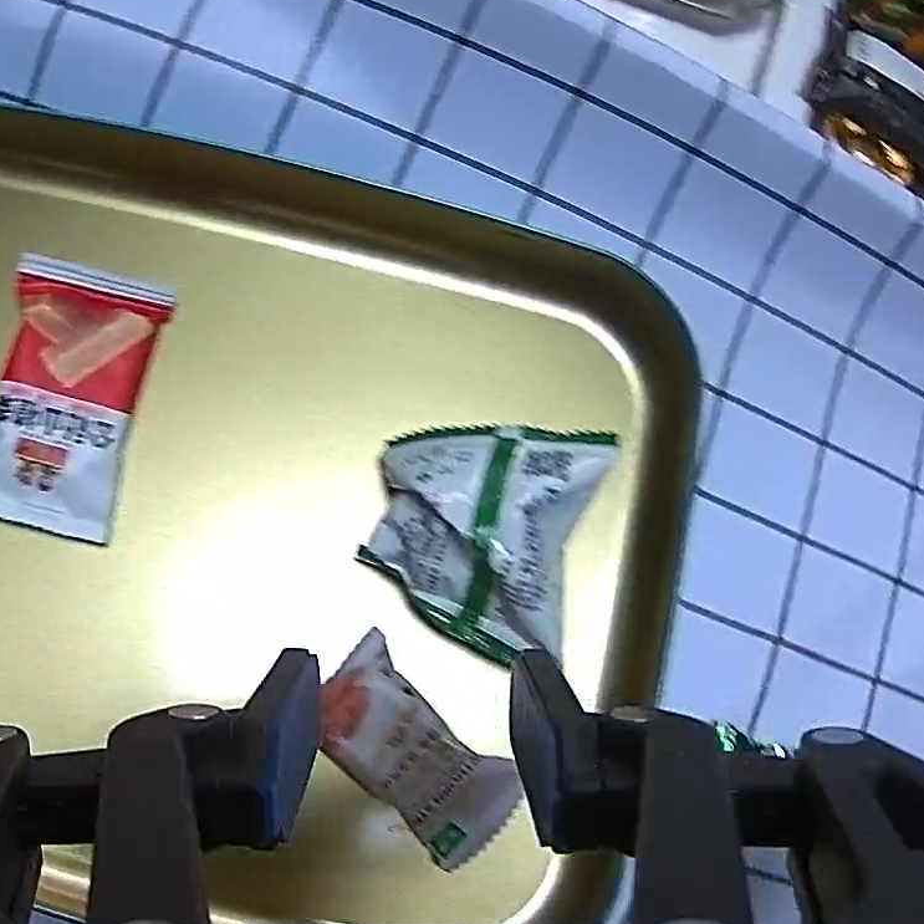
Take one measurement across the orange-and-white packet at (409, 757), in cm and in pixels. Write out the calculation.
True span ≈ 2.8 cm
Edge pixels: (372, 796), (445, 721)
Span in the image = √((445 - 372)² + (796 - 721)²) = 105 px
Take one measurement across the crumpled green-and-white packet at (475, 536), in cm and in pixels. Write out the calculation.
True span ≈ 6.0 cm
Edge pixels: (446, 636), (509, 425)
Span in the image = √((509 - 446)² + (636 - 425)²) = 220 px
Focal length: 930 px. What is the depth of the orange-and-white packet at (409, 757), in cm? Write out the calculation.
Distance = focal length · true span / span in the image = 930 · 2.8 / 105 = 24.8 cm
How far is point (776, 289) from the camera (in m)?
0.297
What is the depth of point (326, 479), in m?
0.263
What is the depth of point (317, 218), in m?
0.274
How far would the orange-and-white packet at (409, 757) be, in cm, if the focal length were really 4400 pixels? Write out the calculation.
Distance = focal length · true span / span in the image = 4400 · 2.8 / 105 = 117.3 cm
